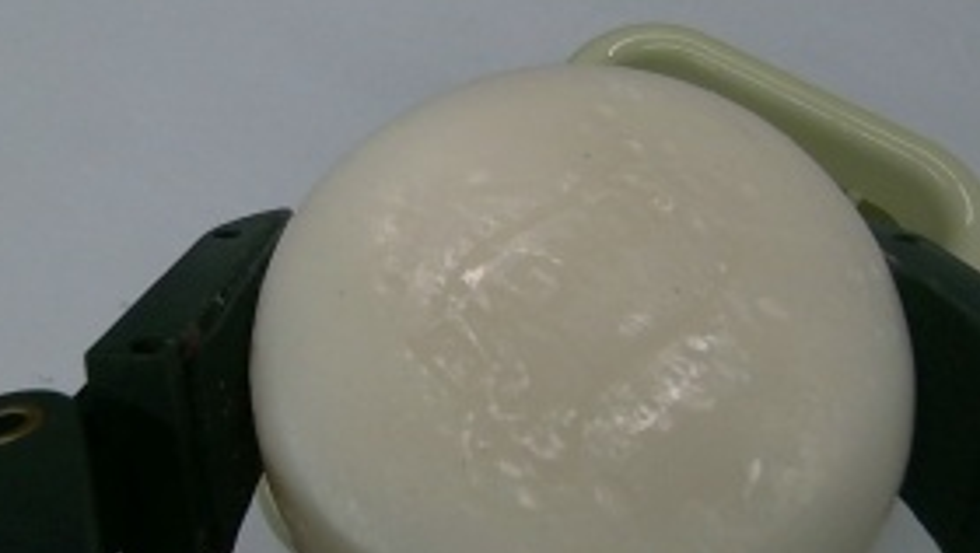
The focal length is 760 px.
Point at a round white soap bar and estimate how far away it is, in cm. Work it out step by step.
Location: (582, 351)
Edges: (253, 360), (908, 360)
Apparent size = 908 - 253 = 655 px
Physical size ≈ 6.2 cm
Distance from the camera = focal length × physical size / apparent size = 760 × 6.2 / 655 = 7.2 cm
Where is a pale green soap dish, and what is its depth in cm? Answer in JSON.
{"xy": [908, 183], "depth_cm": 13.7}
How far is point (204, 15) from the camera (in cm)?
21.3
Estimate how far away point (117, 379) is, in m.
0.066
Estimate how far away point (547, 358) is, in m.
0.068
